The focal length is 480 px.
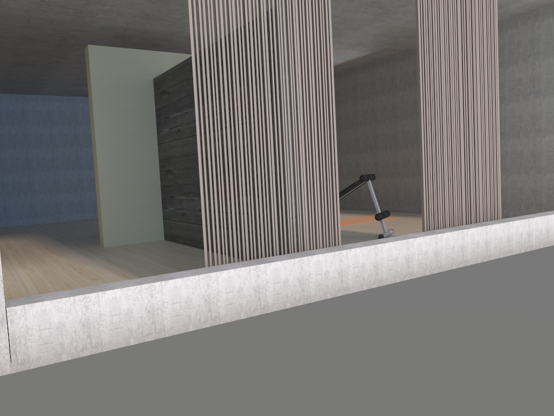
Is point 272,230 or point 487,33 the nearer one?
point 272,230

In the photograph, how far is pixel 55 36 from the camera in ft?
20.7

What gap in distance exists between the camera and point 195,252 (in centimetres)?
525

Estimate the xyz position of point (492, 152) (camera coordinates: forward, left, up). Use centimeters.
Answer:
(456, -204, 53)

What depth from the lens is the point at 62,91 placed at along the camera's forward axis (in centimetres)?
1011

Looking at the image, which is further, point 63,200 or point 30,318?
point 63,200

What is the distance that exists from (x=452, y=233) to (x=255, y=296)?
1.89 meters

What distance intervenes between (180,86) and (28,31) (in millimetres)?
2221

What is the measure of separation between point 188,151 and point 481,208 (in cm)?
320

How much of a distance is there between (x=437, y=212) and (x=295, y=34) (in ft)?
6.49

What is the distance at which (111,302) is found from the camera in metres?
2.48

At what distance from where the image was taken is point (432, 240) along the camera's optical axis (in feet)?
12.5

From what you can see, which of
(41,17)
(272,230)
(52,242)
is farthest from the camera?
(52,242)

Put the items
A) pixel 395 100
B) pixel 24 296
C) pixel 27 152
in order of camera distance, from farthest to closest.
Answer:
pixel 27 152 > pixel 395 100 > pixel 24 296

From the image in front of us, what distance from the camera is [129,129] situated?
6202 millimetres

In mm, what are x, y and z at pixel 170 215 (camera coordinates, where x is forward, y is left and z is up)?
(6219, 1378, -95)

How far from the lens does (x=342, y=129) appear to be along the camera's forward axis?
9.70 m

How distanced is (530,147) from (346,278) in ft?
14.9

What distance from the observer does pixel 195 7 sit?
2.89 m

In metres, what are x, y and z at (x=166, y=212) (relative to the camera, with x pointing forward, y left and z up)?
(6.35, 1.46, -0.05)

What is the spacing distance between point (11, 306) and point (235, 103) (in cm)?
170

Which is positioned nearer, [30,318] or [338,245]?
[30,318]

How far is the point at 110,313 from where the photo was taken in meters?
2.48
